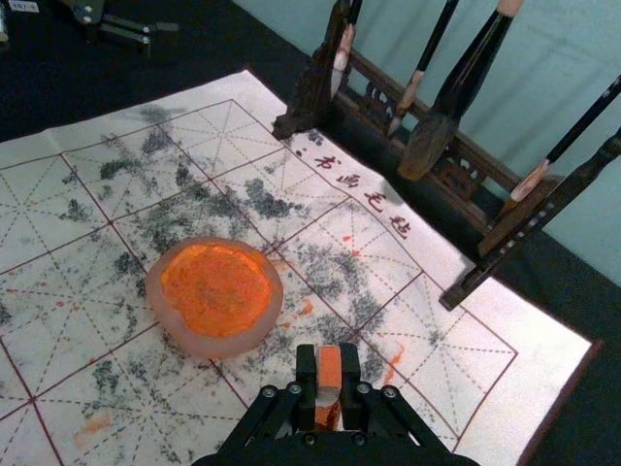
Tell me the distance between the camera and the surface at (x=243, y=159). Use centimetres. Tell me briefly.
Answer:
Looks like 39.3 centimeters.
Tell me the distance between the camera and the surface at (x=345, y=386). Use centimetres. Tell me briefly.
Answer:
Looks like 14.8 centimeters.
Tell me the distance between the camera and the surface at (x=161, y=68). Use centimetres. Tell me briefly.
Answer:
Looks like 46.2 centimeters.
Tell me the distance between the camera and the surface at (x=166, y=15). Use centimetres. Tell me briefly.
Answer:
Looks like 54.2 centimeters.
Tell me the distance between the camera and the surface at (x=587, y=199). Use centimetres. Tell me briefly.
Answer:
Looks like 36.8 centimeters.
